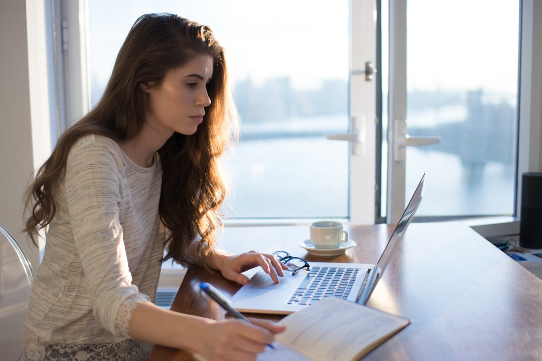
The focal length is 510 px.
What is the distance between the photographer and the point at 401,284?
3.43 ft

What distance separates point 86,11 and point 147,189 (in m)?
1.35

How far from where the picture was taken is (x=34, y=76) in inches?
79.1

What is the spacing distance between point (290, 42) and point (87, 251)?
5.31 feet

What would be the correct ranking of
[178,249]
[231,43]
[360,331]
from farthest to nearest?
[231,43], [178,249], [360,331]

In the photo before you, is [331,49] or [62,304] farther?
[331,49]

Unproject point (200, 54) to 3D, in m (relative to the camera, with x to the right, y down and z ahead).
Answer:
(-0.17, -0.30, 1.22)

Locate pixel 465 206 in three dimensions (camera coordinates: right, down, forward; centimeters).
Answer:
(91, 12, 238)

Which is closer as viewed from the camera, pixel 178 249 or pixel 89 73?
pixel 178 249

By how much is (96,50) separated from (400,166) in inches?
56.5

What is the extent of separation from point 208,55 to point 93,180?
471 millimetres

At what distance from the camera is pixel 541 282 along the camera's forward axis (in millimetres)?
1022

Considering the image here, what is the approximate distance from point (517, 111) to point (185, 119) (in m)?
1.75

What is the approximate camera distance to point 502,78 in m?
2.30

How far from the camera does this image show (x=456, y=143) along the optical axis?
2320 mm

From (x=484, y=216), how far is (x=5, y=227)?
6.85ft

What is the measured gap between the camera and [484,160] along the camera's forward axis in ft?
7.71

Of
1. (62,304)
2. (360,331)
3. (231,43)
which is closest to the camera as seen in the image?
(360,331)

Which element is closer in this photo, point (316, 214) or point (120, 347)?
point (120, 347)

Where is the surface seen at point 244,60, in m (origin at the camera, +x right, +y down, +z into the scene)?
(-0.12, -0.53, 2.26)

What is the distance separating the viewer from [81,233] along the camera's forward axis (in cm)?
87

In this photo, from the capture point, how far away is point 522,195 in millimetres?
2234

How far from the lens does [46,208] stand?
1.09m
